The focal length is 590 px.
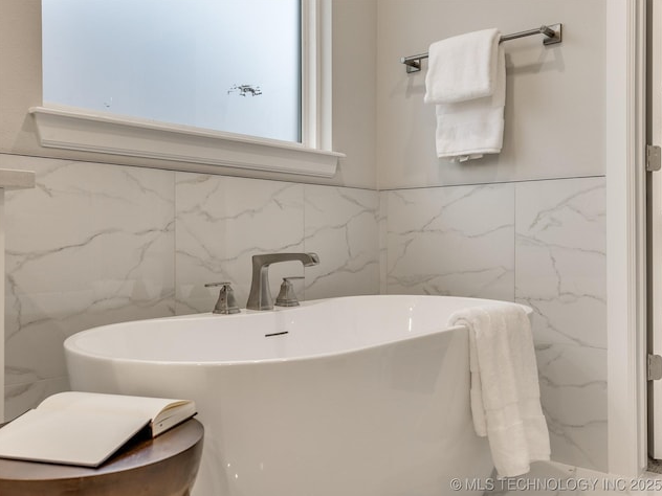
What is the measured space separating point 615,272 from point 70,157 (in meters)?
1.78

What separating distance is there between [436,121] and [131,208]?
4.35 ft

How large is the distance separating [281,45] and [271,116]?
0.99 ft

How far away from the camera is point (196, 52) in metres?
2.08

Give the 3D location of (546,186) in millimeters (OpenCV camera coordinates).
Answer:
(796, -227, 2183)

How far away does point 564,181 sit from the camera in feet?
7.02

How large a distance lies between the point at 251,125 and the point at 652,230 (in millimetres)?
1507

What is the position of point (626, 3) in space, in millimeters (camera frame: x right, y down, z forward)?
(994, -822, 1983)

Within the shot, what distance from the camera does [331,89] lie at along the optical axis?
8.09 feet

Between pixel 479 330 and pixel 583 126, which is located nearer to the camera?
pixel 479 330

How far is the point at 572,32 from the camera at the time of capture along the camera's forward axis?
2.11m

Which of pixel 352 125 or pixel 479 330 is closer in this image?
pixel 479 330

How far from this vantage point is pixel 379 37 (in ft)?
8.83

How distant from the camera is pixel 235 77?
7.27ft

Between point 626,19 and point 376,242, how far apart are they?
4.24 ft

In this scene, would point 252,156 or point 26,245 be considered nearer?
point 26,245

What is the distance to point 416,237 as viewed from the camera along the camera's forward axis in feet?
8.43

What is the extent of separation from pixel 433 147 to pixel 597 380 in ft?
3.65

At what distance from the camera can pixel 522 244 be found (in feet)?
7.37

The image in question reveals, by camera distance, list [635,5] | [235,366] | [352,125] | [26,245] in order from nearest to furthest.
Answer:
[235,366], [26,245], [635,5], [352,125]

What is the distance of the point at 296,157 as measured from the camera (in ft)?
7.42

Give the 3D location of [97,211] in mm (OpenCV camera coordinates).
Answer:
(-671, -104, 1697)

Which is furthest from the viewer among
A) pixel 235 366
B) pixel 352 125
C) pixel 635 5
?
pixel 352 125
